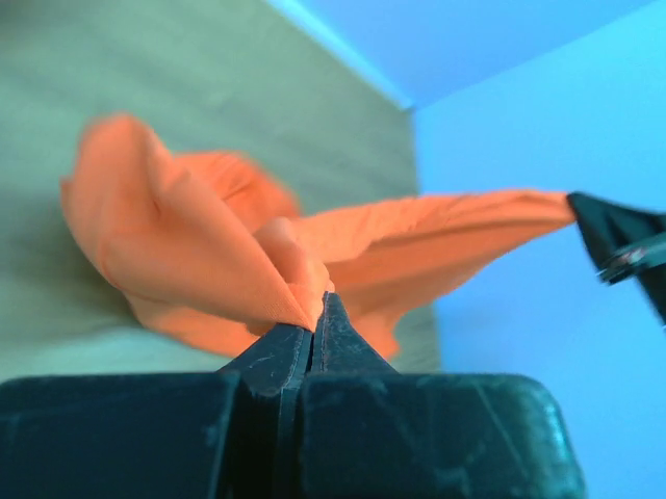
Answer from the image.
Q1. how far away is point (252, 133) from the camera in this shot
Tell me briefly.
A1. Point (252, 133) lies at roughly 556 mm from the camera.

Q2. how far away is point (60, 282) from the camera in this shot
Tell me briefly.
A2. Point (60, 282) lies at roughly 342 mm from the camera.

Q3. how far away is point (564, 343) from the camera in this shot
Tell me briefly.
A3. Point (564, 343) lies at roughly 755 mm from the camera.

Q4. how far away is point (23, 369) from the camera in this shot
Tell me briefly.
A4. Point (23, 369) lies at roughly 311 mm from the camera.

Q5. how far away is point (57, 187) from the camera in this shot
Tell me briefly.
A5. Point (57, 187) lies at roughly 354 mm from the camera.

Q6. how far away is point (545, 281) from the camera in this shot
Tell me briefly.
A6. Point (545, 281) lies at roughly 789 mm from the camera.

